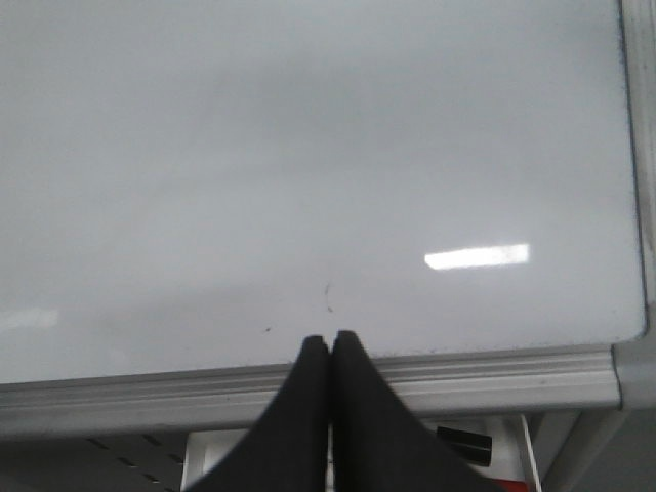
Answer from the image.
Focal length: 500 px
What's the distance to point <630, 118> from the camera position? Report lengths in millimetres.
Approximately 154 mm.

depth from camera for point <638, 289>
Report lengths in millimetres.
It's roughly 154 mm from the lens.

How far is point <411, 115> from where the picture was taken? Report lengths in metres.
0.163 m, roughly.

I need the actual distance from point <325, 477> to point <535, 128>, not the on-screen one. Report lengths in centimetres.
I get 13.0 cm.

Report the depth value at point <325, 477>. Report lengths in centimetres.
That's 6.5 cm.

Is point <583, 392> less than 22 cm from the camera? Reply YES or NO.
YES

